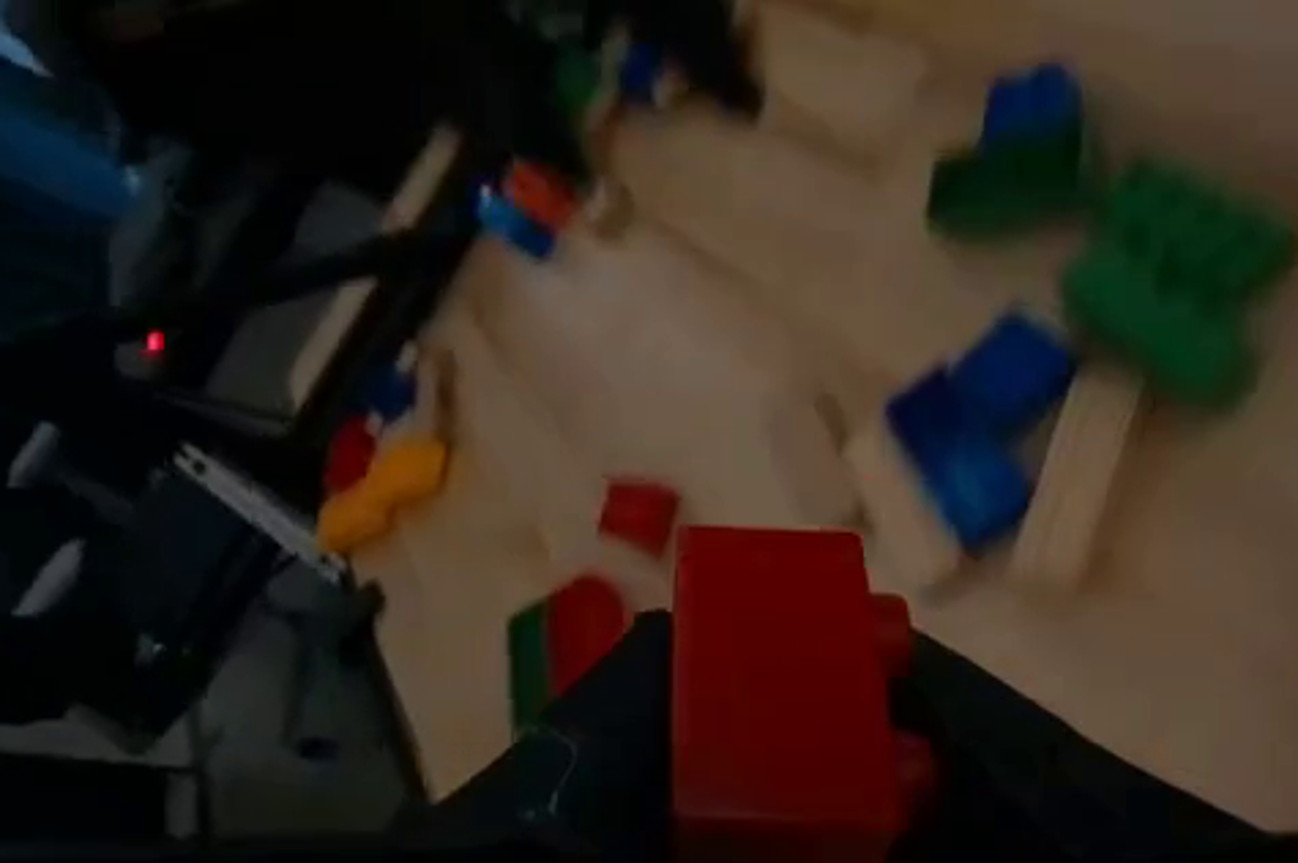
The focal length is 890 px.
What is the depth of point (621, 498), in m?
0.44
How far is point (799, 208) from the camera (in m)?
0.45
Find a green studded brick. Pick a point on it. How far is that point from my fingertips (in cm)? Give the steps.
Where the fingertips would meet: pixel (785, 649), depth ≈ 10.9 cm
Green studded brick: pixel (1170, 337), depth ≈ 27.6 cm
Ahead = object depth - fingertip depth = 27.6 - 10.9 = 16.7 cm
Right of the fingertips ≈ 13.6 cm
Down from the fingertips ≈ -6.8 cm
Total distance = √(ahead² + right² + down²) = √(16.7² + 13.6² + (-6.8)²) = 22.6 cm
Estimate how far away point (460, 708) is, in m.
0.51
